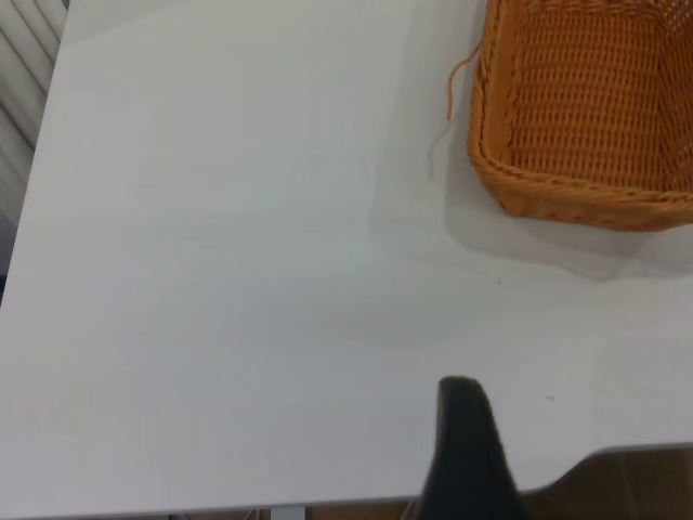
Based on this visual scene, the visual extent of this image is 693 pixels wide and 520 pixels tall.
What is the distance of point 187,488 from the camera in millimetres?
461

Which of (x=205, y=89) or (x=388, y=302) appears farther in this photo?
(x=205, y=89)

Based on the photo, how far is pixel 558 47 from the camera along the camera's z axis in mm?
619

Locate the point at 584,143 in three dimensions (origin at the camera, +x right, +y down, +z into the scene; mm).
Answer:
(196, -106, 568)

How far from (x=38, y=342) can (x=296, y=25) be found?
38.0 centimetres

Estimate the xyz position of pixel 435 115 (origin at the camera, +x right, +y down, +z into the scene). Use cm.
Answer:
(7.4, -13.8, 60.0)

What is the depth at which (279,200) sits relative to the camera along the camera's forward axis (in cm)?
56.8

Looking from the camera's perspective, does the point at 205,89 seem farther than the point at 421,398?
Yes

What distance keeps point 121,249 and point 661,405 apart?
430 mm

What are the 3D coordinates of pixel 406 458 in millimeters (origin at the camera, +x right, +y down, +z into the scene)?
(36, 132, 459)

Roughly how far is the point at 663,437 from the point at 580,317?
99 mm

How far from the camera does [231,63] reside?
64.3cm

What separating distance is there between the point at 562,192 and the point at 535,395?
0.145m

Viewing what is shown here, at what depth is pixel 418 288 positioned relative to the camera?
522 mm

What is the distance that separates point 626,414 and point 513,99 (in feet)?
0.943

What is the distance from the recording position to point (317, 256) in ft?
1.775

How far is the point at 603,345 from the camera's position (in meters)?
0.490

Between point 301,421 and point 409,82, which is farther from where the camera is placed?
point 409,82

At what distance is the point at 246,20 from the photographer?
66.9 centimetres

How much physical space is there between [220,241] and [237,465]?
185 millimetres

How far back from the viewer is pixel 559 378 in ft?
1.575
